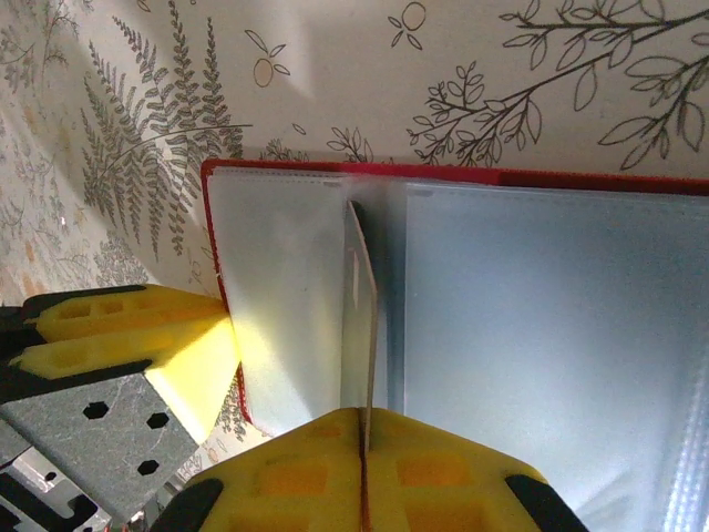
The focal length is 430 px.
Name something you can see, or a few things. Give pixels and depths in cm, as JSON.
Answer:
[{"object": "thin pale plastic card", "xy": [365, 311], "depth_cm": 10.9}]

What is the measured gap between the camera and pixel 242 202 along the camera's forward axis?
0.443ft

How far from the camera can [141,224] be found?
203 mm

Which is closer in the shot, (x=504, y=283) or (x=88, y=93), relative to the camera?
(x=504, y=283)

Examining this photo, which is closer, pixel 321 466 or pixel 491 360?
pixel 321 466

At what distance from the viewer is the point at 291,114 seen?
122mm

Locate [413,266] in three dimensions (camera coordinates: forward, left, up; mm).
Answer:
(100, -13, 0)

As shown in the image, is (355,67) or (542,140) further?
(355,67)

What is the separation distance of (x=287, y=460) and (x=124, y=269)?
19.8 centimetres

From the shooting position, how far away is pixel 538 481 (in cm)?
6.2

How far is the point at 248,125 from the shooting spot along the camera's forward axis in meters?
0.136

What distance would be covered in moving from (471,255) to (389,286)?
0.024m

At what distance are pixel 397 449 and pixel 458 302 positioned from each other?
3.6 centimetres

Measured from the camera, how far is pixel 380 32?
0.098m

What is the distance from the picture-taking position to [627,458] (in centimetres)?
8.3

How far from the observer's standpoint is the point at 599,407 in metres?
0.083

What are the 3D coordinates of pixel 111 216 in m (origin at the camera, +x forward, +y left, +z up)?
(0.225, 0.129, 0.026)

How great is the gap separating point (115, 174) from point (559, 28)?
7.99 inches
